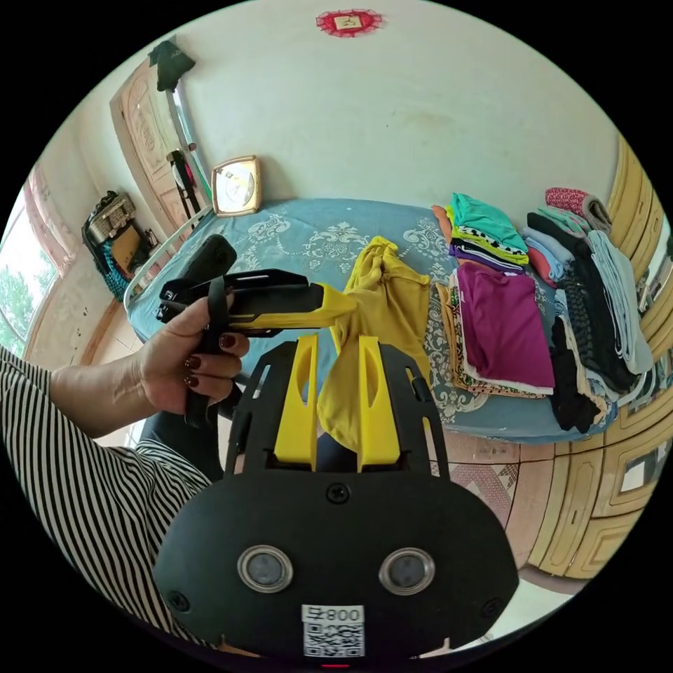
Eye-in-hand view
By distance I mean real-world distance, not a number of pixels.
Operator: Straight-line distance, the point at 440,225 to the point at 236,205?
Robot: Approximately 1166 mm.
Operator: Depth estimate for the point at 277,476, please.
Robot: Approximately 47 mm.
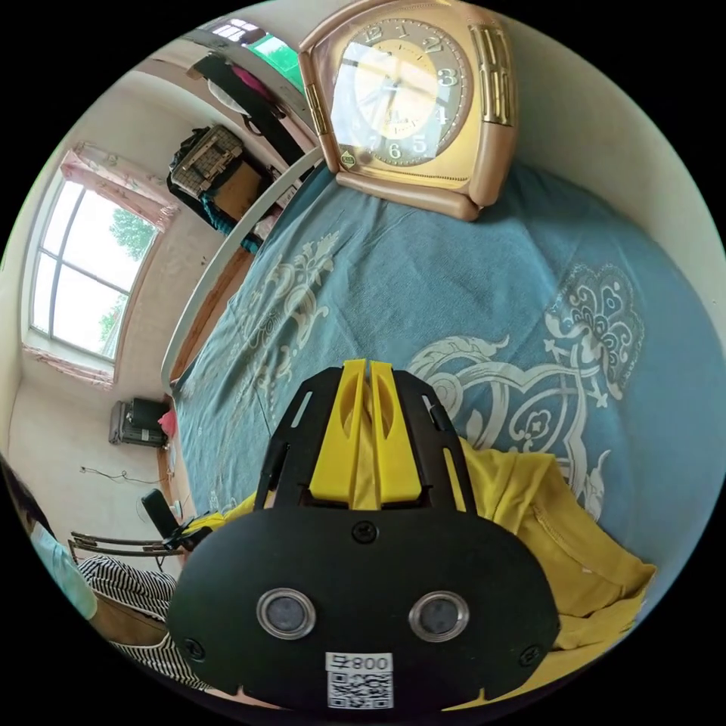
Operator: Straight-line distance, the point at 521,302 to the point at 290,383?
Robot: Approximately 289 mm.
Operator: Depth estimate for the point at 521,302, please.
Robot: Approximately 157 mm.
